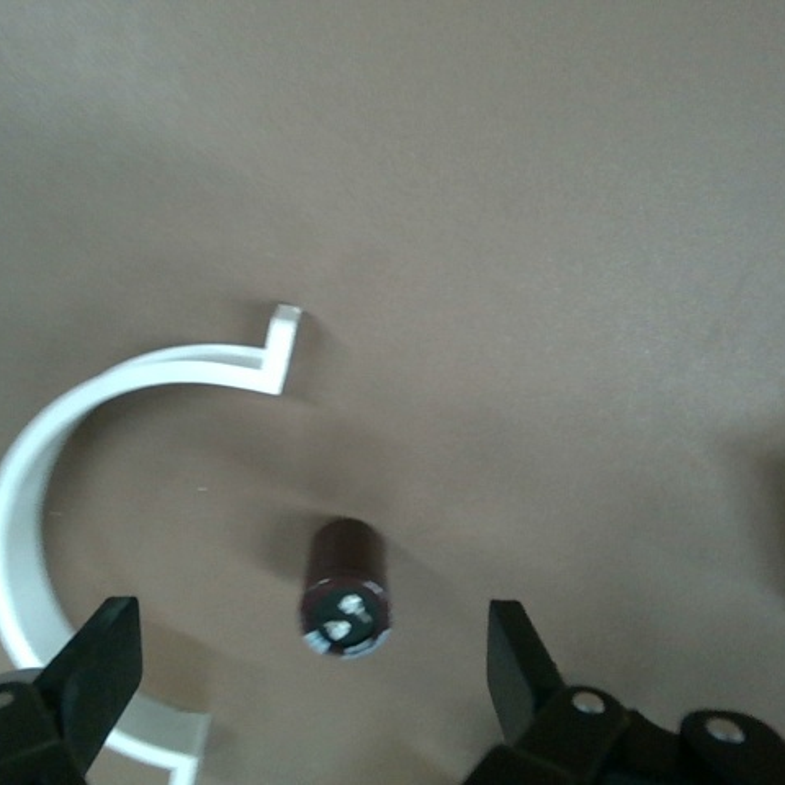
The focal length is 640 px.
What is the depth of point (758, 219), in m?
0.213
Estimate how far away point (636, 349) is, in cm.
22.4
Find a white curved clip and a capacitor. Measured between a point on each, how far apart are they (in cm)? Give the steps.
White curved clip: pixel (157, 735), depth ≈ 24.5 cm
Capacitor: pixel (345, 617), depth ≈ 19.7 cm
Offset across the image ≈ 9.7 cm
Depth offset = 24.5 − 19.7 = 4.8 cm
Distance = √(offset across the image² + depth offset²) = √(9.7² + 4.8²) = 10.8 cm
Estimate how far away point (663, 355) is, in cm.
22.4
